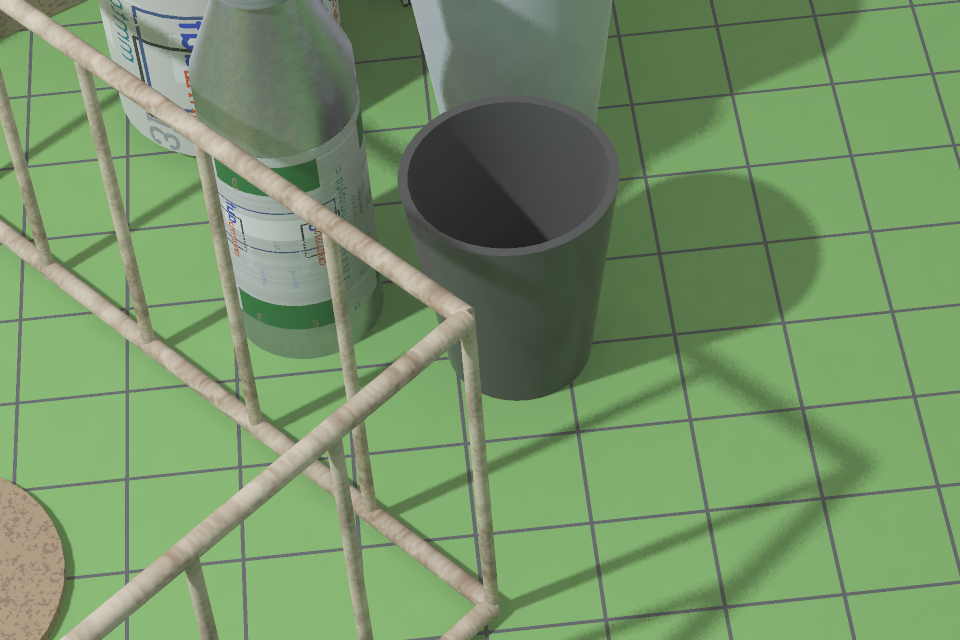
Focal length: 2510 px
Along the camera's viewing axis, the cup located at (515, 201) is 80.3 cm out.
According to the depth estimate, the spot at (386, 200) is 86.3 cm from the camera.
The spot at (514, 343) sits 77.5 cm from the camera.
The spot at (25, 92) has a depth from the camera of 90.8 cm.
